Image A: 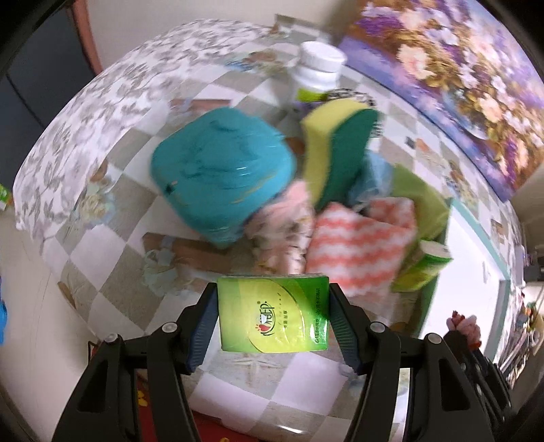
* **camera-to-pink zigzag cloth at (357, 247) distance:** 16.5 centimetres
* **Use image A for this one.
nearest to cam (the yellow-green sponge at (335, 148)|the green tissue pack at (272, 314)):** the green tissue pack
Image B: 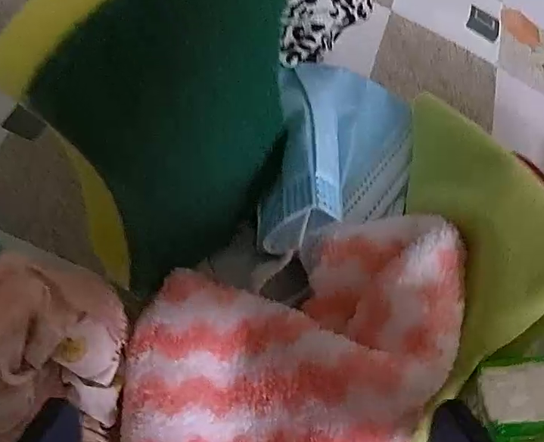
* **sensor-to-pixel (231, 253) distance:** 15.9 centimetres
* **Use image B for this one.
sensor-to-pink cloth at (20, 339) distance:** 9.7 centimetres
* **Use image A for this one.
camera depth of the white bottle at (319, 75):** 17.0 centimetres
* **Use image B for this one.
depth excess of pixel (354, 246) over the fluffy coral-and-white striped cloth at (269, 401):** 2.3 centimetres
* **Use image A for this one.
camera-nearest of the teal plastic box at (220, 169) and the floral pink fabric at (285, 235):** the teal plastic box
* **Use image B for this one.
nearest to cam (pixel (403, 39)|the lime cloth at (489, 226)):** the lime cloth at (489, 226)
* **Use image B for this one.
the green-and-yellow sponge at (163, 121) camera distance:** 10.2 centimetres
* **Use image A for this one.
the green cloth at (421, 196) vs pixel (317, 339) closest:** pixel (317, 339)
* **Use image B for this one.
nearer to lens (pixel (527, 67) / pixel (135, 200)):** pixel (135, 200)
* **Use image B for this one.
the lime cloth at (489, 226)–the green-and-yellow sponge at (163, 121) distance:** 8.9 centimetres
